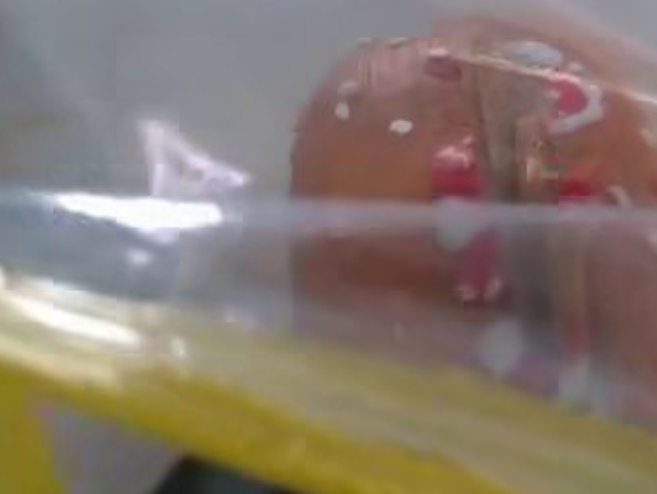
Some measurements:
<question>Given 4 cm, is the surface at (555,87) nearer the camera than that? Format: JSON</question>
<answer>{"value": false}</answer>
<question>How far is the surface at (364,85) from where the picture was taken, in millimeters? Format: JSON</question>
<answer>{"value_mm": 87}</answer>
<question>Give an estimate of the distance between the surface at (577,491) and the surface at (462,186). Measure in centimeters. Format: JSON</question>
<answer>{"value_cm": 2.9}</answer>
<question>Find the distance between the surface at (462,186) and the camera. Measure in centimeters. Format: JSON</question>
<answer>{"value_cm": 7.2}</answer>
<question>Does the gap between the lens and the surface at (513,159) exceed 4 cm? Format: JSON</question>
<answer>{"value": true}</answer>
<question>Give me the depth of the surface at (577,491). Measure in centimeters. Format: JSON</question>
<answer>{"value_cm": 6.6}</answer>
